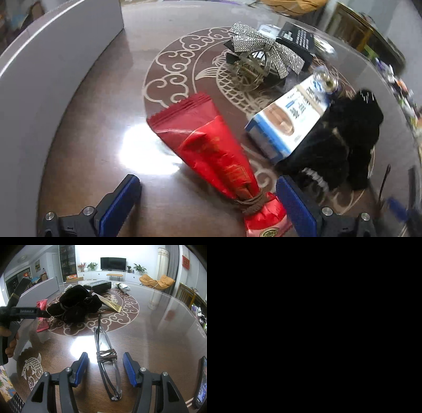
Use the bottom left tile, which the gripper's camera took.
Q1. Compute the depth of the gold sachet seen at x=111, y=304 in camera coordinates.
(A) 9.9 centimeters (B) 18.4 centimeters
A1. B

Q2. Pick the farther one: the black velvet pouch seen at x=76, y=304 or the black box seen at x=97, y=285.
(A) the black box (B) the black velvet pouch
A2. A

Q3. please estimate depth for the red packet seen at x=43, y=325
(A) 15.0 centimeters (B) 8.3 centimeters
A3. A

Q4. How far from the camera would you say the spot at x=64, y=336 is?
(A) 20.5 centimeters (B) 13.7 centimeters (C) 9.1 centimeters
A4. B

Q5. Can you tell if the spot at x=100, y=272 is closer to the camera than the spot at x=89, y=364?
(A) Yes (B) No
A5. B

